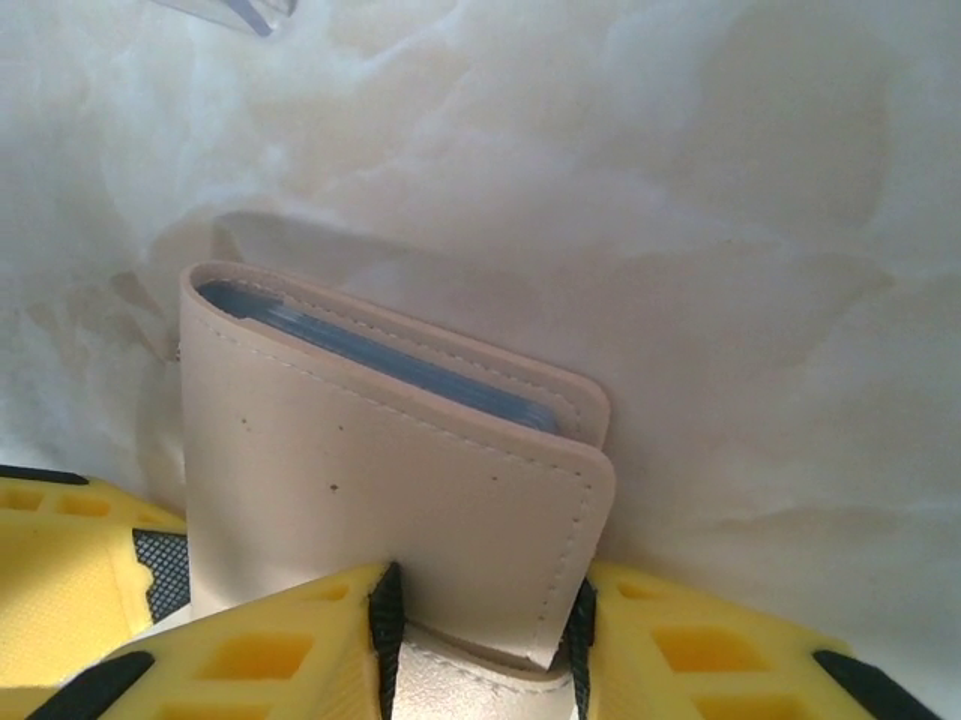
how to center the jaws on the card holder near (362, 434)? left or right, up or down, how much 1.7 centimeters left, 2.8 centimeters up
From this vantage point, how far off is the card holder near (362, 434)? about 8.3 centimeters
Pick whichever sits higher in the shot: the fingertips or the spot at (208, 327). the spot at (208, 327)
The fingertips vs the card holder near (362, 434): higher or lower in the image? lower
